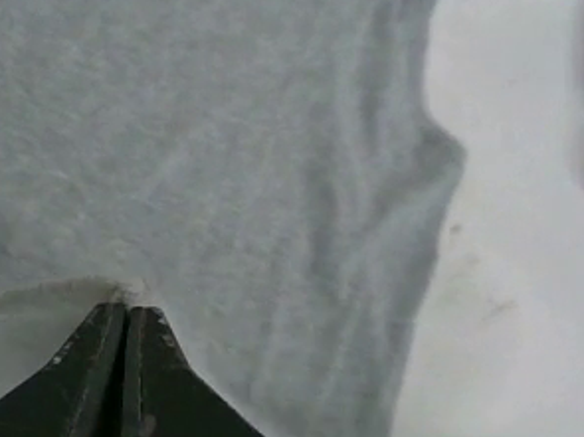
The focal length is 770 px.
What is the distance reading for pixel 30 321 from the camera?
0.987ft

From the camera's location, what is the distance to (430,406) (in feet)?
1.737

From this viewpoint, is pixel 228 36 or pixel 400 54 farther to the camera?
pixel 400 54

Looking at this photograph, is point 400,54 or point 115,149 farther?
point 400,54

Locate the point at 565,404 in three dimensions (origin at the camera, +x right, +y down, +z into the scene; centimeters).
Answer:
(22.4, 15.6, 68.7)

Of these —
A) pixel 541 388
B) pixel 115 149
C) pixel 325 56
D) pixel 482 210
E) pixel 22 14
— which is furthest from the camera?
pixel 541 388

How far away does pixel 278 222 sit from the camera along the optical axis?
1.369 ft

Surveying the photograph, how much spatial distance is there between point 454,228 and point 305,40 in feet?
0.615

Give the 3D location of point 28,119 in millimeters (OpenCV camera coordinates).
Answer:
(-107, -41, 304)

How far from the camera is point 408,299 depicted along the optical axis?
1.678ft

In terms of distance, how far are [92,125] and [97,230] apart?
0.046 metres

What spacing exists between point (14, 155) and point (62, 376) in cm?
22.1

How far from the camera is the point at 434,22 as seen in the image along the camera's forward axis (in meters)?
0.539

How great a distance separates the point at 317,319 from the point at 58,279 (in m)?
0.172

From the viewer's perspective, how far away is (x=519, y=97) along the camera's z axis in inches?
24.82

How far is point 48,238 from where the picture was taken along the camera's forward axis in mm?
310

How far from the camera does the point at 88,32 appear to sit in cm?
32.7

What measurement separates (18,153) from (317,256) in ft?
0.636

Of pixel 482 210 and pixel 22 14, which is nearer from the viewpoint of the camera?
pixel 22 14

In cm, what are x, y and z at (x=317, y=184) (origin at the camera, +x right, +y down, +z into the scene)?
(1.3, -1.9, 44.2)

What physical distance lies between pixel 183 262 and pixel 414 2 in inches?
10.07

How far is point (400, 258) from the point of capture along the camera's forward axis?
0.504 m

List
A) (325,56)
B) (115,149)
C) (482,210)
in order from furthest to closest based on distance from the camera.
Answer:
(482,210), (325,56), (115,149)
